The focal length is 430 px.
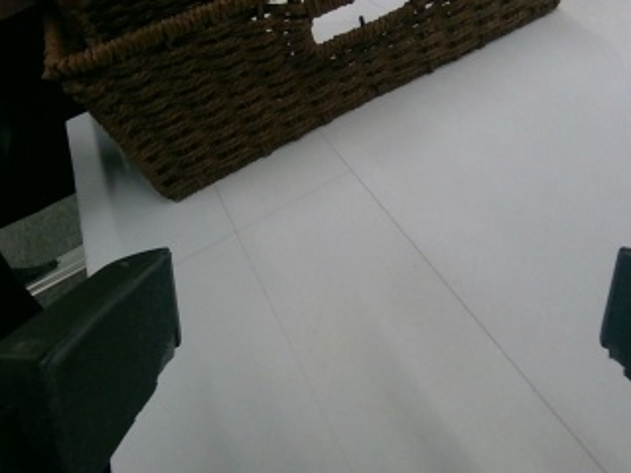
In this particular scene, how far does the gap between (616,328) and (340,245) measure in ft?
0.636

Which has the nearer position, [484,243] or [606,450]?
[606,450]

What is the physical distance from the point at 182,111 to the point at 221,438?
0.668ft

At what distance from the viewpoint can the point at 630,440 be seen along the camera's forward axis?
0.169m

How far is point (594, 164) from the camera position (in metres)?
0.254

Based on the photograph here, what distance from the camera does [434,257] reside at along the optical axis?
0.809ft

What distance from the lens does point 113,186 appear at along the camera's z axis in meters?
0.368

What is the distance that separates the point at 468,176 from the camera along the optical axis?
0.905 feet

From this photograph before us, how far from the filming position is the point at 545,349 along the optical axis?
0.200 meters

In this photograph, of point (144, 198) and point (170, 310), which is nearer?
point (170, 310)

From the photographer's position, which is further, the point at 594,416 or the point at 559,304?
the point at 559,304

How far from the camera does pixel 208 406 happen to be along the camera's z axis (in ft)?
0.758

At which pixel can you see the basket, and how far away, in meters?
[277,79], 0.303 meters

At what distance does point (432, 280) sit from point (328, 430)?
0.097 meters

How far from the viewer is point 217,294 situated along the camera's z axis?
0.273 meters

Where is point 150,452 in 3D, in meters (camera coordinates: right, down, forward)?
(-0.084, 0.111, 0.225)

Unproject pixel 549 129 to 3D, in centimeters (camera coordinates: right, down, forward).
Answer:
(16.0, -7.4, 28.2)

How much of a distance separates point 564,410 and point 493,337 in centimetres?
4.4
